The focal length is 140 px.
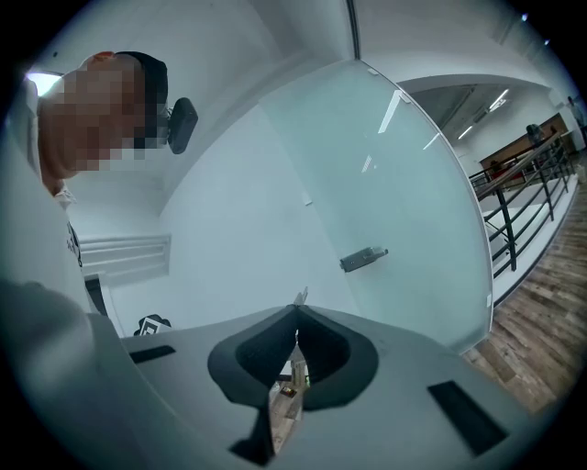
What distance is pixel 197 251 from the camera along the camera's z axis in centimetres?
119.6

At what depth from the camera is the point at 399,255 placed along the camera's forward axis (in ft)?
1.918

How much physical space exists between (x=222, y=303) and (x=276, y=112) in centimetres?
161.9

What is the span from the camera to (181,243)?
52.82 inches

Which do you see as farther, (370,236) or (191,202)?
(191,202)

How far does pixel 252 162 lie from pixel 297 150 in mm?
370

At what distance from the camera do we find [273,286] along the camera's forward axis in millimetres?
860

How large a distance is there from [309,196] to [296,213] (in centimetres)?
12.2

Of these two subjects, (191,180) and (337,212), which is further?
(191,180)

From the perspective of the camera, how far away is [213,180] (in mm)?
1126

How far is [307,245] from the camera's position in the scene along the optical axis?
77.8 cm

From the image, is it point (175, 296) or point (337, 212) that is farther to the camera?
point (175, 296)

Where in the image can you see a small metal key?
(299, 297)

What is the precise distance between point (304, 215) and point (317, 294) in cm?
45.9

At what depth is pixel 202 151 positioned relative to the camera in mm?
1242

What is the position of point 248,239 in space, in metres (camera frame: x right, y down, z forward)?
(-0.324, 0.026, 0.943)

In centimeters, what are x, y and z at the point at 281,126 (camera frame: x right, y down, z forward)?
(-9.3, -77.4, 83.1)

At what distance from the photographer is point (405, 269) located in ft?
1.873
